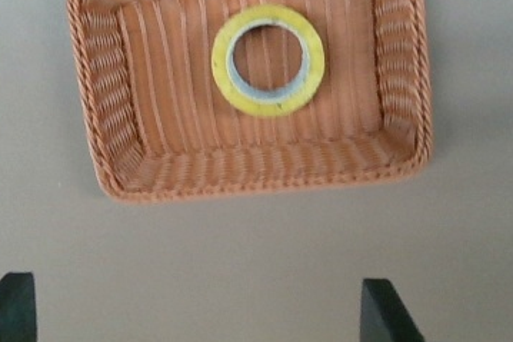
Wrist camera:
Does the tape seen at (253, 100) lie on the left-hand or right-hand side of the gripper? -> right
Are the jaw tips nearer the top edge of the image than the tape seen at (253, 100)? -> no
